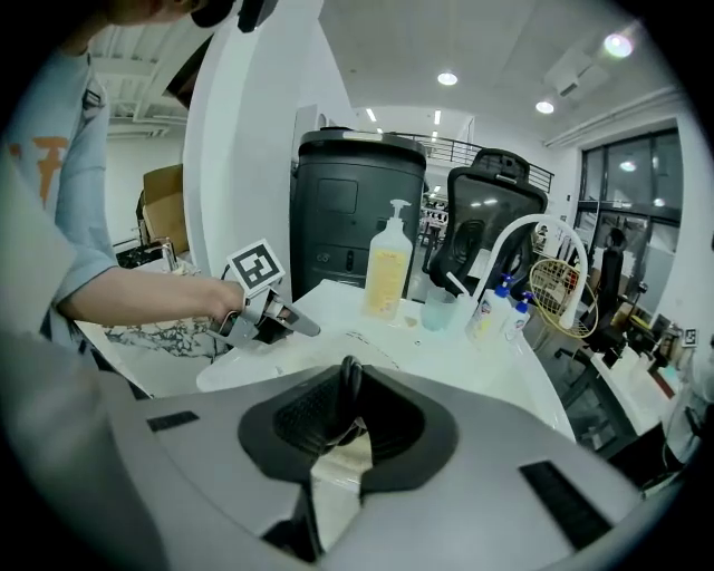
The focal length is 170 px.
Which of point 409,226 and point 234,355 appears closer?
point 234,355

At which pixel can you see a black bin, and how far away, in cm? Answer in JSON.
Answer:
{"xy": [358, 212], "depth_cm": 59.7}

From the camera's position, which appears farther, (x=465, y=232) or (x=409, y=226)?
(x=465, y=232)

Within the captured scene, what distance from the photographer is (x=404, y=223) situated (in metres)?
0.619

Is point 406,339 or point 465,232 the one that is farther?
point 465,232

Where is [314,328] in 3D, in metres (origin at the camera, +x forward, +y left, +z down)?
(0.287, 0.077, 0.080)

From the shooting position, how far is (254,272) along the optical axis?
0.212m

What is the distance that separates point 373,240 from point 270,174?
395 mm

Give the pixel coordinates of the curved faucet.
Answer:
(581, 259)

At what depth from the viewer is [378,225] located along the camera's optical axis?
615 millimetres

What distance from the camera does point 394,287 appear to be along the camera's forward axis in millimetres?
401

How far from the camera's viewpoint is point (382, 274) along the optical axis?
1.292ft

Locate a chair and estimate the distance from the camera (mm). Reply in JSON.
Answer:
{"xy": [492, 212], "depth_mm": 663}

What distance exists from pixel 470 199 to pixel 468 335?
667 millimetres

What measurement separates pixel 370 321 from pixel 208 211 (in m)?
0.605

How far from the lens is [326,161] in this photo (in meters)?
0.530

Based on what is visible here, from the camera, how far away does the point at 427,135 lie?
3.937 m

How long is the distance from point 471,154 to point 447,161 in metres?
0.739

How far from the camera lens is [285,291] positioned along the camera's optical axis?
0.674 metres

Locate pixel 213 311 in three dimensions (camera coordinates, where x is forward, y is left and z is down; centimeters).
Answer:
(20.6, 21.7, 4.3)

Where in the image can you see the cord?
(346, 390)
